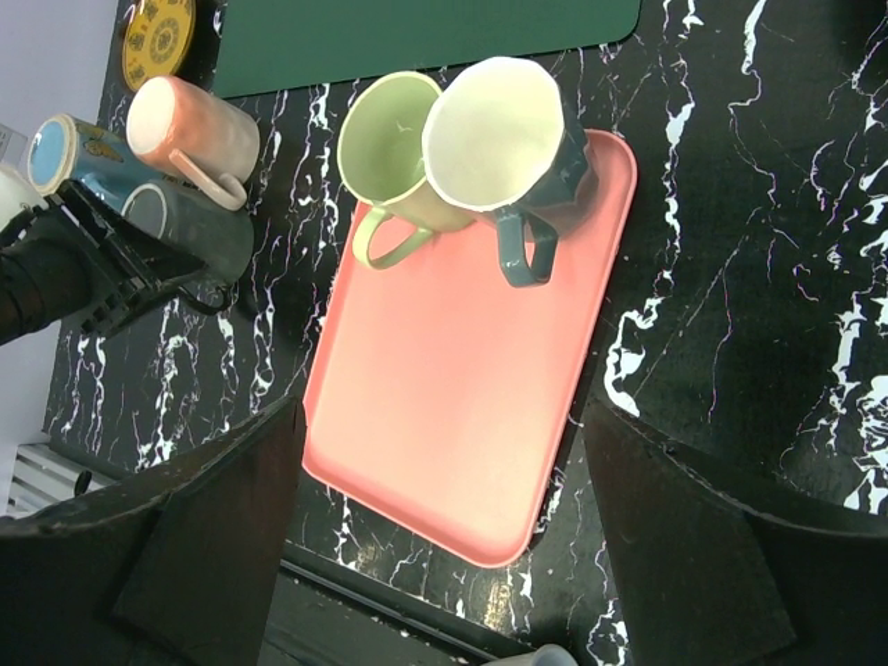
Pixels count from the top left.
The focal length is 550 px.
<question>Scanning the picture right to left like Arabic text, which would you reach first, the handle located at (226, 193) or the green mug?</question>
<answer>The green mug</answer>
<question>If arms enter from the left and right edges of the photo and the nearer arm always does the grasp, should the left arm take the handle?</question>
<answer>Yes</answer>
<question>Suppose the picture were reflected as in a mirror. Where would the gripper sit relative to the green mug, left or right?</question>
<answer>Left</answer>
